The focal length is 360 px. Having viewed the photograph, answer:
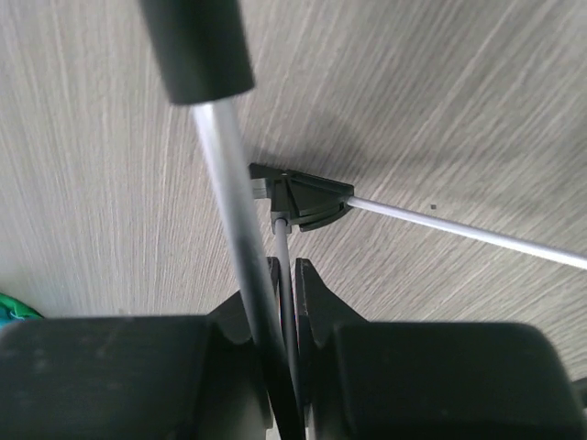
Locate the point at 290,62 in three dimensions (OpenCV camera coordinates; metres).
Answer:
(-0.002, -0.076, 0.172)

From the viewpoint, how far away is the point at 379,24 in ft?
0.481

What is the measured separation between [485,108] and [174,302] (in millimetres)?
333

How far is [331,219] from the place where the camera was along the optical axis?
0.585 feet

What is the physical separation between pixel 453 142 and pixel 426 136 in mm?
12

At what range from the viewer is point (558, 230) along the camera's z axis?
0.534 feet

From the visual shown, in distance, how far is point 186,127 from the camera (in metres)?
0.226

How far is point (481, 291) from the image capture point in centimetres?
20.1

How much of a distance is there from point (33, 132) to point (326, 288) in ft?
1.061

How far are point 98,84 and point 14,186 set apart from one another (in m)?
0.235

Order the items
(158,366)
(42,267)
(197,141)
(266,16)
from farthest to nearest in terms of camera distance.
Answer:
(42,267) > (197,141) > (266,16) > (158,366)

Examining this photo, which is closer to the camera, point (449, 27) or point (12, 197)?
point (449, 27)

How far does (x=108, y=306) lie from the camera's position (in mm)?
469

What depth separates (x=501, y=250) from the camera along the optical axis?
18.1 cm

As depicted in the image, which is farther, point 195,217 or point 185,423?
point 195,217

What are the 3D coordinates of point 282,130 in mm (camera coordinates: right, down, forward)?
(-7, -49, 197)

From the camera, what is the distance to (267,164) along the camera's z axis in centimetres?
21.5
